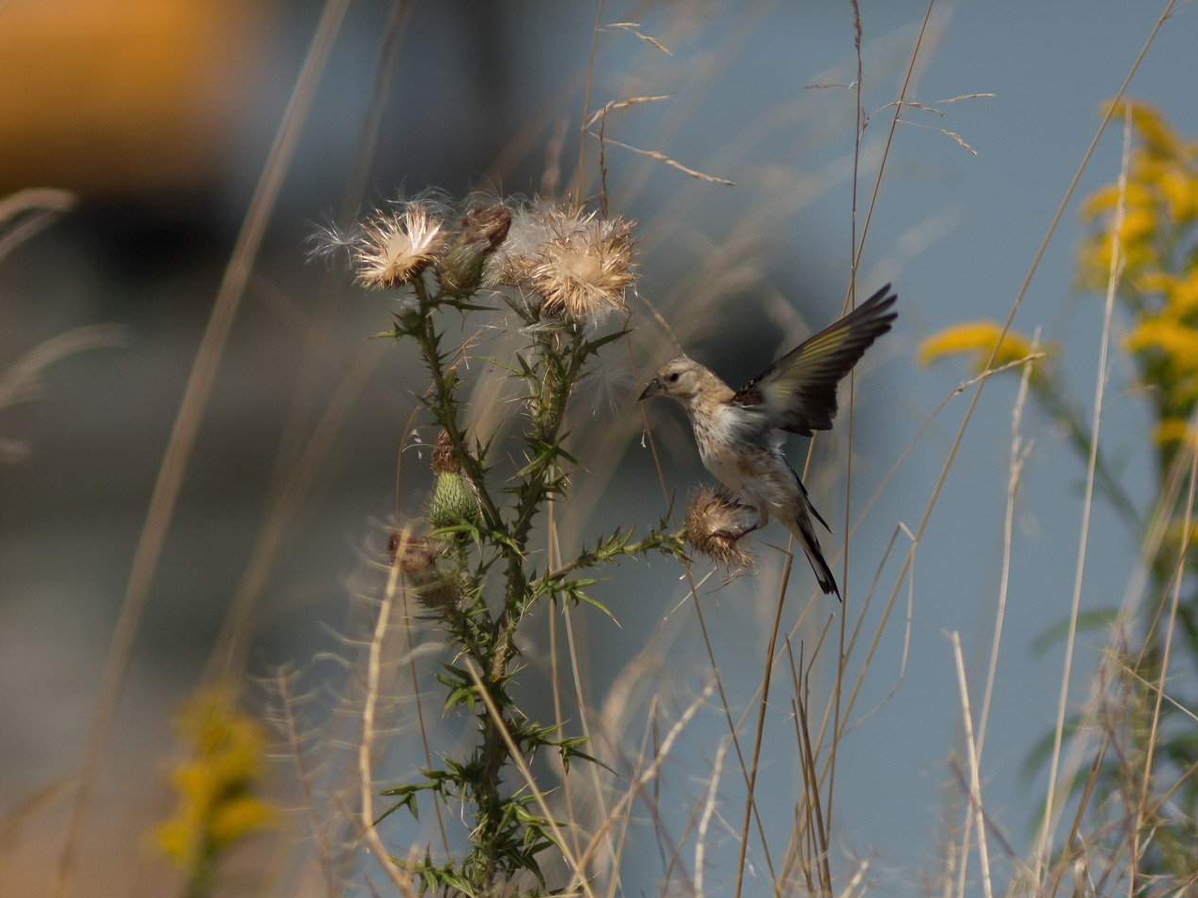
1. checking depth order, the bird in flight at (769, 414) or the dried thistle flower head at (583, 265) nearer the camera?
the dried thistle flower head
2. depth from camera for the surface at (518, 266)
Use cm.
around 71.7cm
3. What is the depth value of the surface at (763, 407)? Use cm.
around 80.5cm
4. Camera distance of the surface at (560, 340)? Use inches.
around 28.0in
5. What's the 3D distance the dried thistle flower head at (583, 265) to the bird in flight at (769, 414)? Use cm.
around 14.7cm
